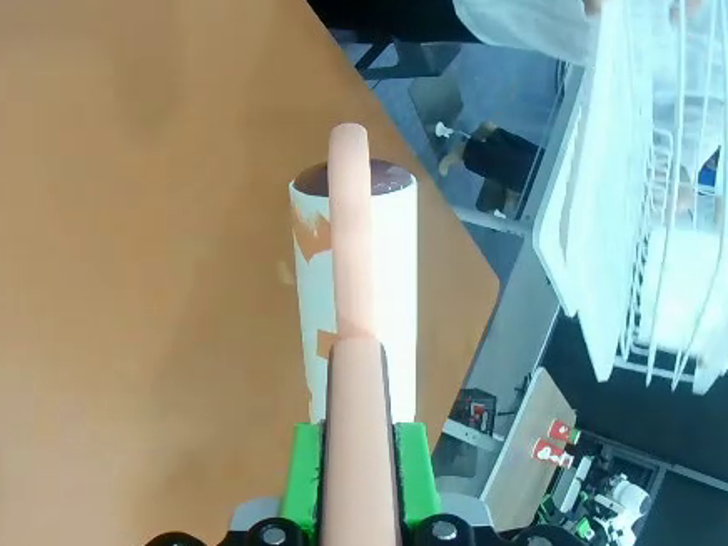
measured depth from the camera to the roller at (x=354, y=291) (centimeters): 16.7
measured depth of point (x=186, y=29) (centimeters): 41.7
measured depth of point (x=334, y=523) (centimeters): 11.2
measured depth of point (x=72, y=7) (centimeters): 33.6
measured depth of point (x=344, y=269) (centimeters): 16.7
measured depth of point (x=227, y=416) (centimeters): 57.8
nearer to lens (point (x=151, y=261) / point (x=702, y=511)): point (x=151, y=261)
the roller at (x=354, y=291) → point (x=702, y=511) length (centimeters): 487.4
